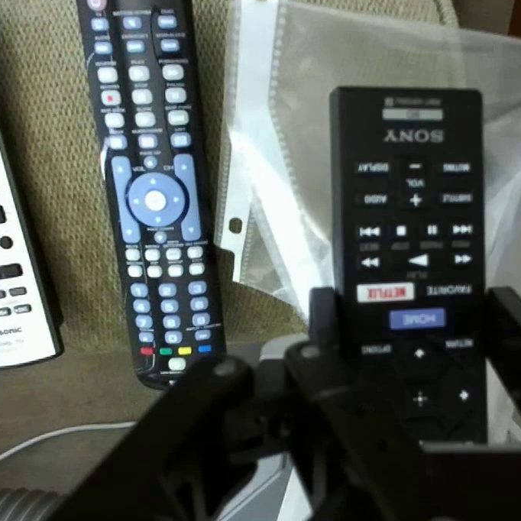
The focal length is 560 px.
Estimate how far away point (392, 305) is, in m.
0.16
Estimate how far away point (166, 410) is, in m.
0.10
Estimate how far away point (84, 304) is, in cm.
31.2
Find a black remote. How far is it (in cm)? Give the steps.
Pixel: (409, 214)
Edges: (335, 266), (483, 263)
Span in pixels = √((483 - 335)² + (266 - 263)²) = 148 px
True span ≈ 4.3 cm
Depth = focal length × true span / span in pixels = 560 × 4.3 / 148 = 16.3 cm
